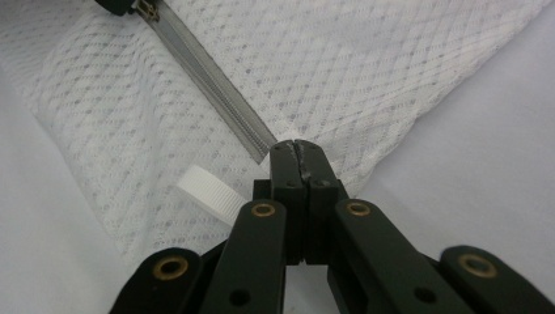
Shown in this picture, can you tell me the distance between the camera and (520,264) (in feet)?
0.288

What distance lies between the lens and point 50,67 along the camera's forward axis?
156 millimetres

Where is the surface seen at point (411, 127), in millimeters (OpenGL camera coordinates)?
(54, 12, -115)

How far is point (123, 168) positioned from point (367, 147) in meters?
0.101

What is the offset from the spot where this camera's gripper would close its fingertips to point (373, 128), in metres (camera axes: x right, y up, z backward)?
(0.031, 0.018, -0.004)

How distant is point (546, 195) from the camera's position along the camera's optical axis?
0.096m

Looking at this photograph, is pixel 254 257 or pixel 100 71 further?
pixel 100 71

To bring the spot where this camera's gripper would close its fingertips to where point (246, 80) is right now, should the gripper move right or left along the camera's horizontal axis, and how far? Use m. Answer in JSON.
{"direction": "left", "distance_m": 0.023}

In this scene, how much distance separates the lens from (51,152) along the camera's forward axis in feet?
0.442

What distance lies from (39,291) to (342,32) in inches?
6.64

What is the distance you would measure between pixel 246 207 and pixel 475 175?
0.086 metres

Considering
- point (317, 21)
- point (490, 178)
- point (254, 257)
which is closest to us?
point (254, 257)

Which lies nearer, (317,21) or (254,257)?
(254,257)

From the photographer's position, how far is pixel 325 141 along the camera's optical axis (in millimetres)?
106

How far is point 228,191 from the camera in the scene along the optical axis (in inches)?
3.54

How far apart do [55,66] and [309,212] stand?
16.7cm

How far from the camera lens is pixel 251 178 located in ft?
0.335

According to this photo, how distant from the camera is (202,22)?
0.155 metres

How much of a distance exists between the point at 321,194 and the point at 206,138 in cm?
6.9

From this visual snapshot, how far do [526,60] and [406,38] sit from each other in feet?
0.165

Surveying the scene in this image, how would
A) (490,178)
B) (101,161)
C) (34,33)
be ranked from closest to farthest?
(490,178) → (101,161) → (34,33)

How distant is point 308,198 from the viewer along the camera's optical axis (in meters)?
0.073

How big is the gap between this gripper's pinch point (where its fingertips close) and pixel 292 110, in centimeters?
3.1

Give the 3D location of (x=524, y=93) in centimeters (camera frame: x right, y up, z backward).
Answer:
(10.1, 2.6, -11.6)

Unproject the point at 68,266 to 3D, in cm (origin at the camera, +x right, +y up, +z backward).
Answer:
(-7.9, -4.2, -10.7)

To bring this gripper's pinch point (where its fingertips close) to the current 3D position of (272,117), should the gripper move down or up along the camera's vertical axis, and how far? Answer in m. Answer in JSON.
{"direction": "up", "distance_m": 0.024}

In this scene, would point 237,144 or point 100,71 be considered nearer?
point 237,144
